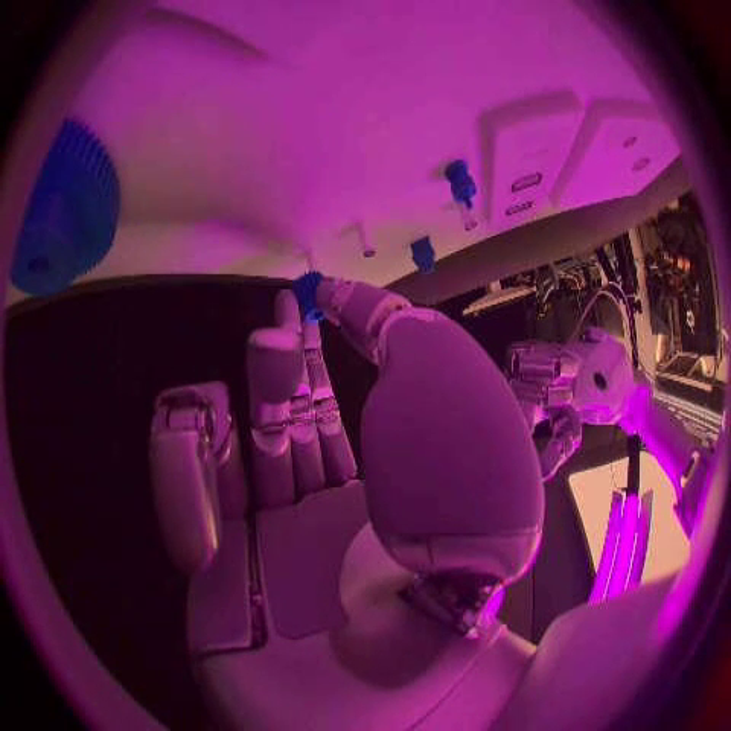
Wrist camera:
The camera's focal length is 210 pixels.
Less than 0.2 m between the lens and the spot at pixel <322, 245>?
yep

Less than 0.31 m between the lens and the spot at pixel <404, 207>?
yep

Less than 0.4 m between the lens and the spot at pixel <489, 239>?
yep

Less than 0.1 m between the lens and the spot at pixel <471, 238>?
nope

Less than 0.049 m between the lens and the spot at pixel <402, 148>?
nope

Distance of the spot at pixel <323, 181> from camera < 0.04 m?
nope

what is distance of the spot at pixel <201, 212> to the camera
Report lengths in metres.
0.069

